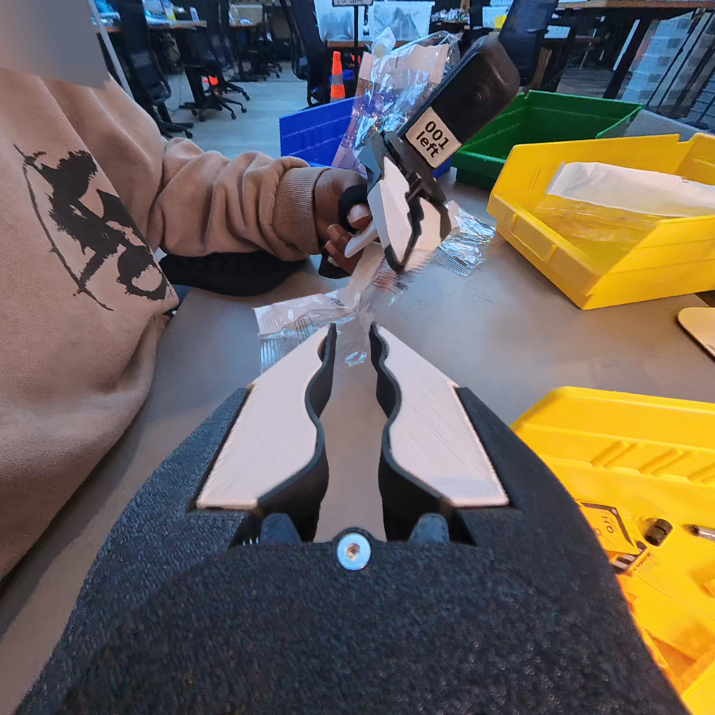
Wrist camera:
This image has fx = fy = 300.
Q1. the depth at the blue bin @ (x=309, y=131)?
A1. 52.2 cm.

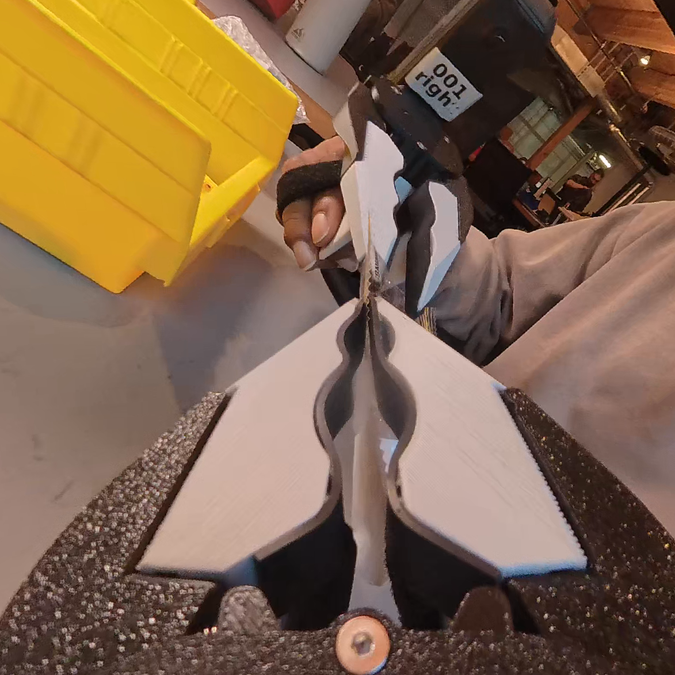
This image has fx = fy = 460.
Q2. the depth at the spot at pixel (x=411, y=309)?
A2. 20.2 cm.

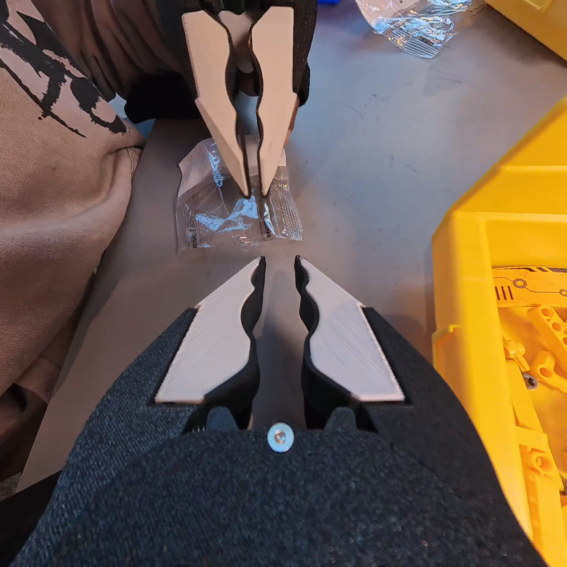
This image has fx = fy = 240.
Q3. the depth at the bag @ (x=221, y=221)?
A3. 21.2 cm.

